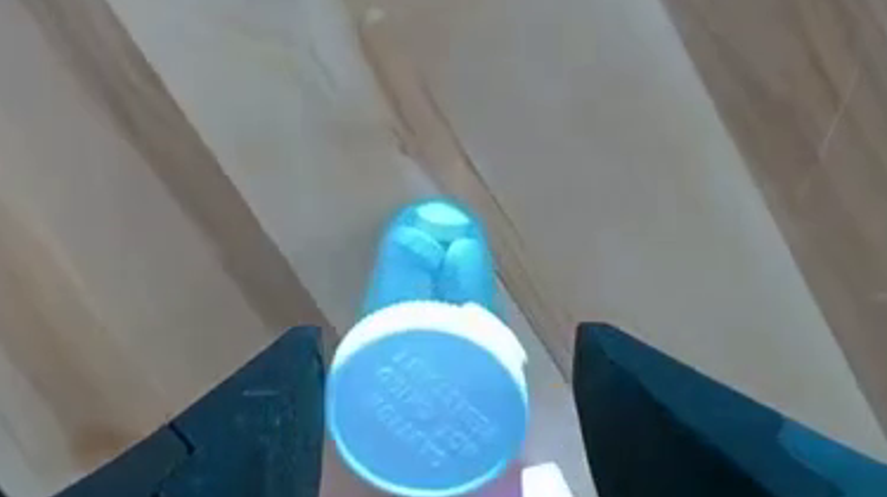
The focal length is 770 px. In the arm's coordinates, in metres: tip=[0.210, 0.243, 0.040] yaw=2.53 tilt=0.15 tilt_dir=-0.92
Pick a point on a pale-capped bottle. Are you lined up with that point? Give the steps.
Pale-capped bottle: at (429, 405)
Where the gripper would land: (463, 351)
Gap right in the picture ~ -0.003 m
Gap up in the picture ~ -0.002 m
Picture right, in the arm's axes = (cos(yaw), sin(yaw)) = (cos(2.53), sin(2.53)) = (-0.819, 0.574)
Picture up, in the arm's axes = (-sin(yaw), cos(yaw)) = (-0.574, -0.819)
Move = gap right * picture right + gap up * picture up = -0.003 * (-0.819, 0.574) + (-0.002) * (-0.574, -0.819) = (0.004, 0.000) m
Goal = tip + move = (0.210, 0.243) + (0.004, 0.000) = (0.214, 0.243) m
Length of the move = sqrt(0.004**2 + 0.000**2) = 0.004 m
Lined up (within 0.02 m)? 0.004 < 0.02, so yes
